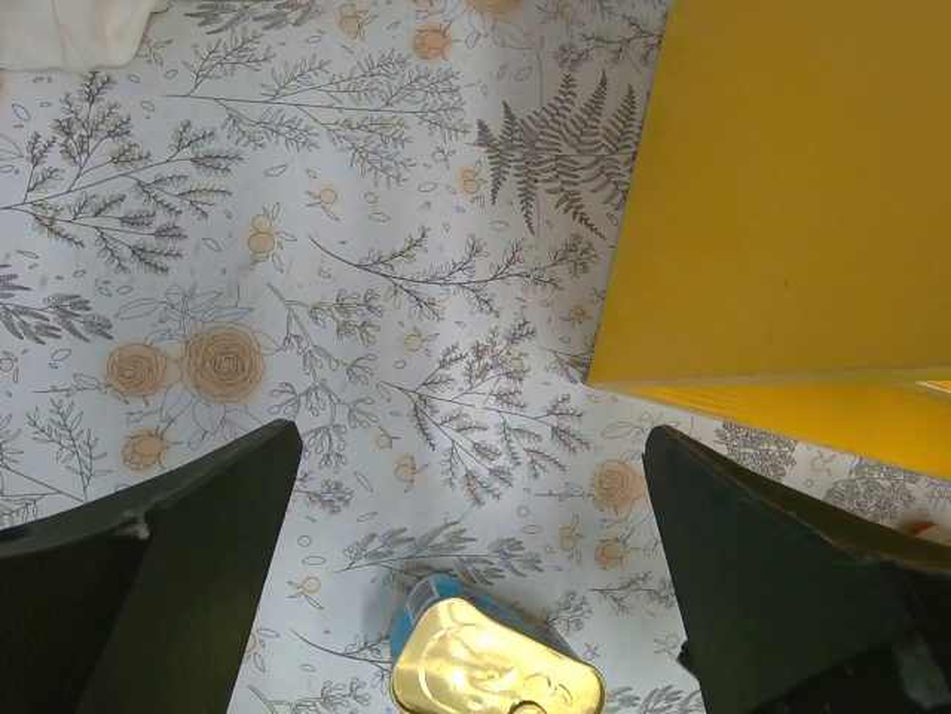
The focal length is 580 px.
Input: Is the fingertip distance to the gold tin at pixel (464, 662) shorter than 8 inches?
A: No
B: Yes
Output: B: Yes
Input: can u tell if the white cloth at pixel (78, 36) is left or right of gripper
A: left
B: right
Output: A: left
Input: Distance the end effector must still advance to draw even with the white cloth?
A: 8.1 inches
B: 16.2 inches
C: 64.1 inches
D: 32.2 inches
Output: A: 8.1 inches
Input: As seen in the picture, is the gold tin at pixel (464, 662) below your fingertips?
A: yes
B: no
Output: A: yes
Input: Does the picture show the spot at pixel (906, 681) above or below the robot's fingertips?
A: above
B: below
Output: B: below
